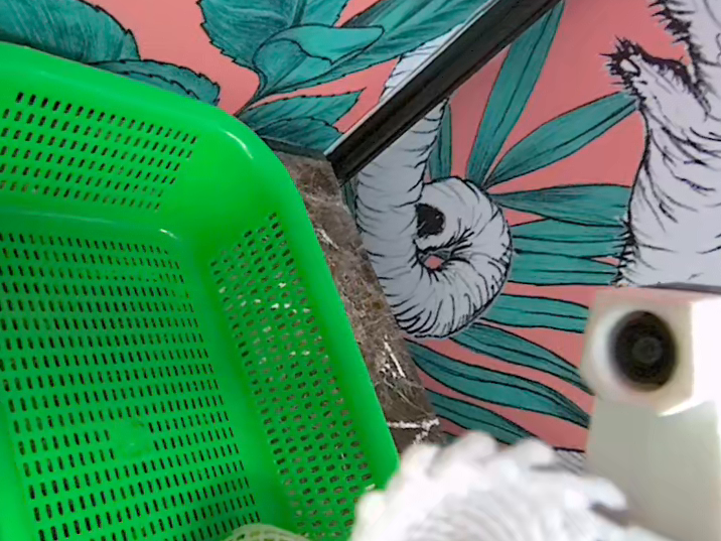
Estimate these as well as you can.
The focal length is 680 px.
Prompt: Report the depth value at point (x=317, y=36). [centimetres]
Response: That's 64.4 cm.

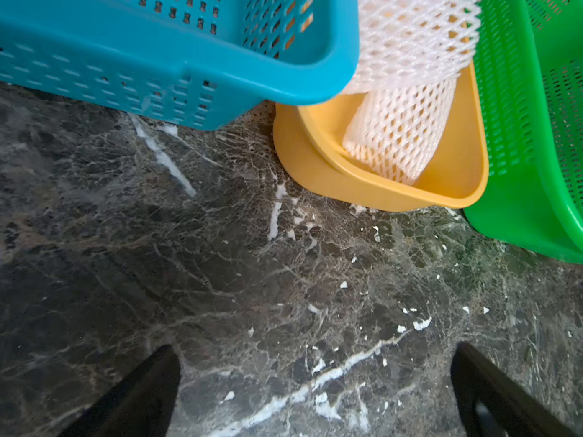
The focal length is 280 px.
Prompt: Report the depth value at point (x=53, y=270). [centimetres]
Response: That's 14.4 cm.

